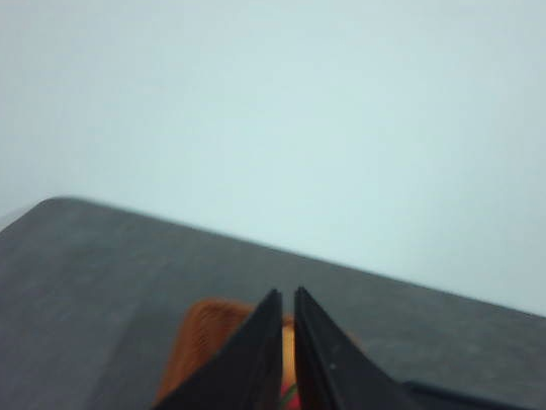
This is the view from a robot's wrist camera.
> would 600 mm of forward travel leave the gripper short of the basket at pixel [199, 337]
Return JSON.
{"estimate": false}
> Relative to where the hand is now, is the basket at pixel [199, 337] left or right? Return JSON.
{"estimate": "left"}
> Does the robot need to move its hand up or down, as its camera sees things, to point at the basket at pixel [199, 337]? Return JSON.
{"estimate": "down"}
